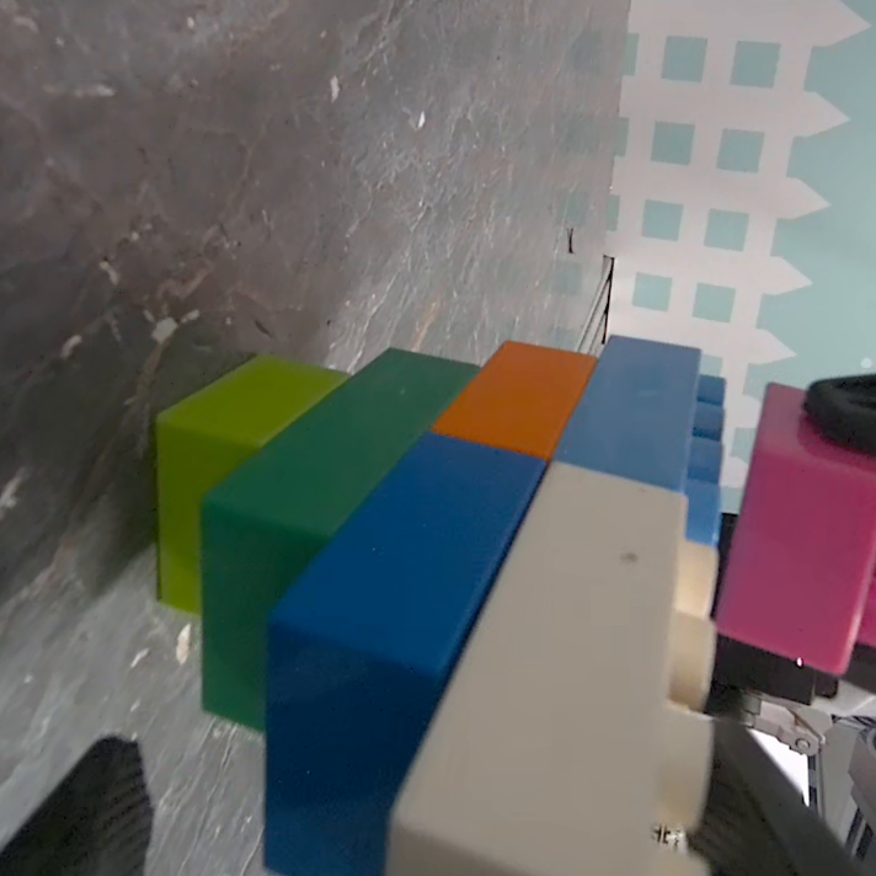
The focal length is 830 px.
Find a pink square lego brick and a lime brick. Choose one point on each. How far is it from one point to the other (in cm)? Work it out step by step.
Pink square lego brick: at (832, 506), depth ≈ 13.5 cm
Lime brick: at (217, 428), depth ≈ 12.5 cm
Offset across the image ≈ 9.9 cm
Depth offset = 13.5 - 12.5 = 1.0 cm
Distance = √(offset across the image² + depth offset²) = √(9.9² + 1.0²) = 10.0 cm
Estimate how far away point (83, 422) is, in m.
0.11
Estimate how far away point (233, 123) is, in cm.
13.4
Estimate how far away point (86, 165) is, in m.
0.10
